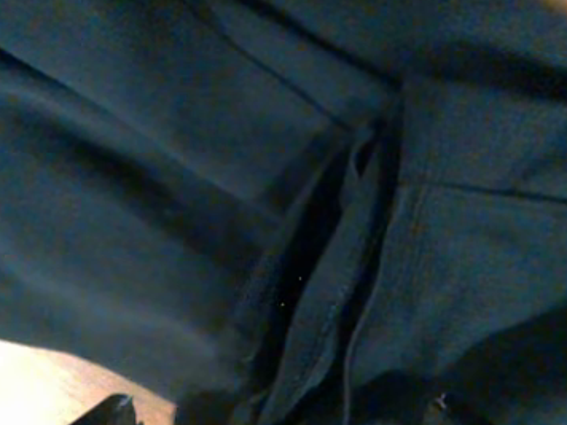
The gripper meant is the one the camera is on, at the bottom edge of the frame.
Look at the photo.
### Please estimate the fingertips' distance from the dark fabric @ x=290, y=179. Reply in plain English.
The dark fabric @ x=290, y=179 sits 0.106 m from the gripper's fingertips.

